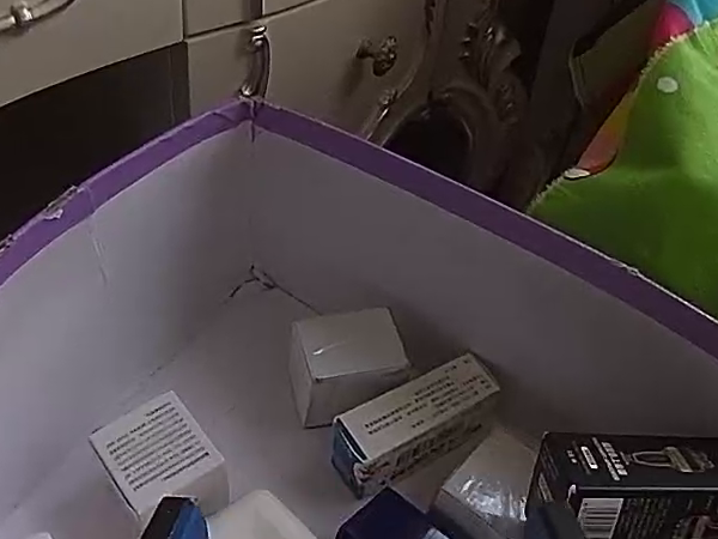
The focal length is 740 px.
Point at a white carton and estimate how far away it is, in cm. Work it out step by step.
Position in the image: (344, 359)
Opposite edges: (334, 314), (357, 405)
Apparent size = sqrt((357 - 334)^2 + (405 - 314)^2) = 94 px
Physical size: about 4.1 cm
Depth = focal length * physical size / apparent size = 740 * 4.1 / 94 = 32.3 cm
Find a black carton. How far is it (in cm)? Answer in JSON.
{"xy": [656, 500], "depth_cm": 23.0}
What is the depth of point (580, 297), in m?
0.274
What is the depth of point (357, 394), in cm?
31.5
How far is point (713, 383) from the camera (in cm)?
25.9
